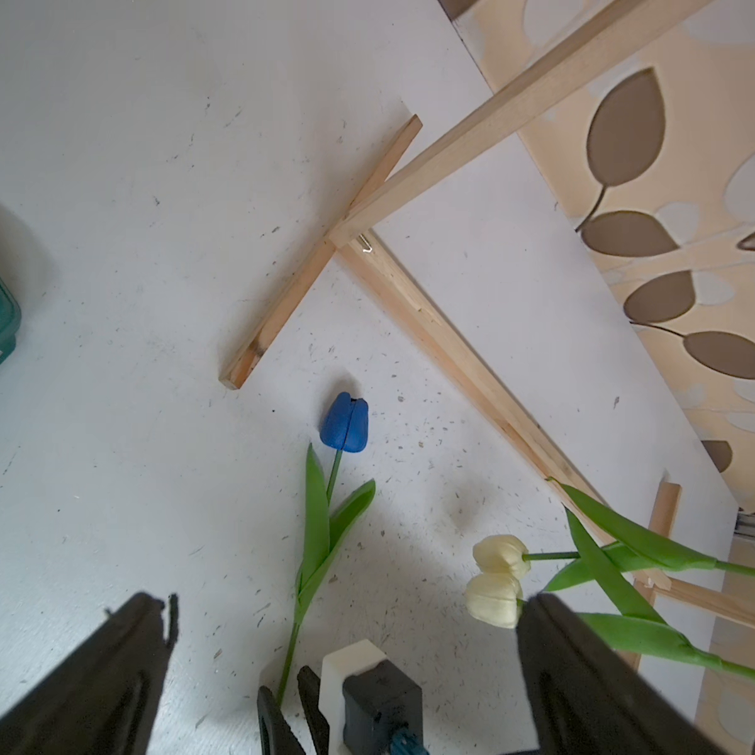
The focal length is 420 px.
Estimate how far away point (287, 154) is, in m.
0.327
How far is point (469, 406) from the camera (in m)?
0.419
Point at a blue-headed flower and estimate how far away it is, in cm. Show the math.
Pixel: (344, 424)
Edges: (326, 415), (368, 431)
Size in the image = √((368 − 326)² + (431 − 415)²) = 45 px
Actual size ≈ 3.4 cm
Distance = focal length × actual size / size in the image = 420 × 3.4 / 45 = 31.7 cm
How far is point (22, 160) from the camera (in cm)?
24.0
